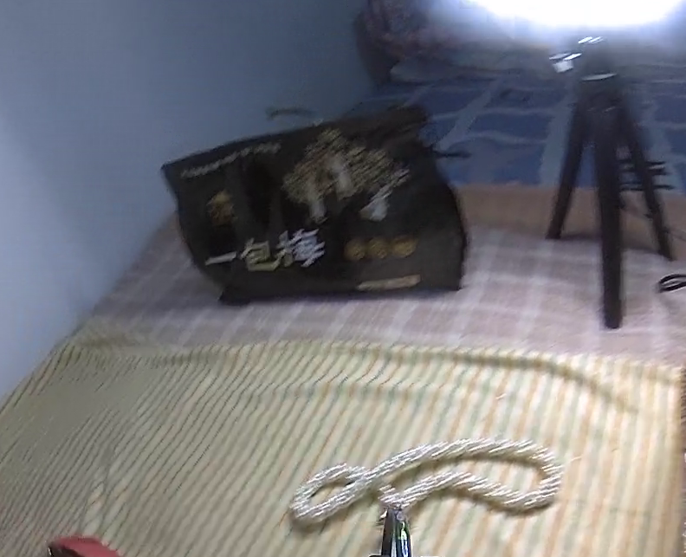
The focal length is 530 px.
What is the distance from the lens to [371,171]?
39.6 cm

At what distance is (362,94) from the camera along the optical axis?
45.44 inches

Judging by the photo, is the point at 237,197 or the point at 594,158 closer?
the point at 594,158

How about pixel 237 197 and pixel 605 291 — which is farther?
pixel 237 197

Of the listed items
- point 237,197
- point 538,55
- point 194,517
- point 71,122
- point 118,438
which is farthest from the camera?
point 538,55

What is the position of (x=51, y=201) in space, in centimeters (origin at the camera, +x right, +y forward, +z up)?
(-33.3, 55.1, 11.0)

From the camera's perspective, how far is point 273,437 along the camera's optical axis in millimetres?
336

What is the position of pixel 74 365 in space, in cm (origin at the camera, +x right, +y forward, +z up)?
(-27.8, 49.6, -7.2)

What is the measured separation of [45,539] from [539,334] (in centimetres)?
39.0

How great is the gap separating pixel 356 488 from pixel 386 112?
25.3cm

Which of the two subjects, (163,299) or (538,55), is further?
(538,55)

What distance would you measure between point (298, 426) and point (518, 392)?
5.62 inches

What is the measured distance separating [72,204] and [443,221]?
43.6 cm

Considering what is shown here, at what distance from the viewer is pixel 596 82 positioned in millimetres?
318

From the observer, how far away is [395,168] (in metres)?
0.388

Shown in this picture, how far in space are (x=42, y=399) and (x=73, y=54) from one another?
407 millimetres

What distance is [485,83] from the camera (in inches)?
39.97

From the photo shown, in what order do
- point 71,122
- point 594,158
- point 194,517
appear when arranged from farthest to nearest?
point 71,122 → point 594,158 → point 194,517

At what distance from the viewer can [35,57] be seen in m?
0.509

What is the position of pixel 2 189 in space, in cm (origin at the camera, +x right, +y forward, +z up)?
(-36.6, 49.3, 12.4)

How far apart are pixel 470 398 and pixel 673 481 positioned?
133 mm

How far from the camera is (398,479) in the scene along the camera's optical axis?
0.925ft

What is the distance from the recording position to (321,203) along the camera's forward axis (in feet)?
1.386
